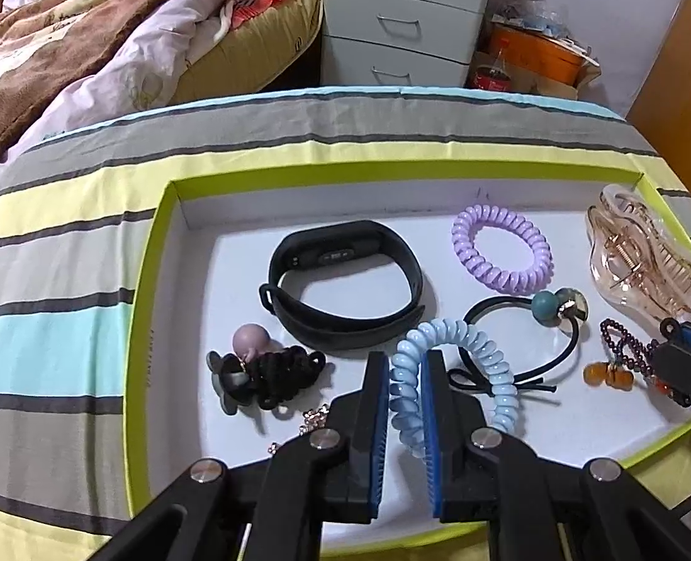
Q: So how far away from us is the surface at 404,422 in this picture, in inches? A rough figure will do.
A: 5 inches.
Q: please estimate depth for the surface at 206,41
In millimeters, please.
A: 572 millimeters from the camera.
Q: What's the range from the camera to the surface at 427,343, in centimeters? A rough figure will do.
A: 13 centimeters or so.
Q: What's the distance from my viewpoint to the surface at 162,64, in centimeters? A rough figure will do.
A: Depth: 45 centimeters.
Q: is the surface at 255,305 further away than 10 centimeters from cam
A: yes
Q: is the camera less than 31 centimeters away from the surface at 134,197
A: yes
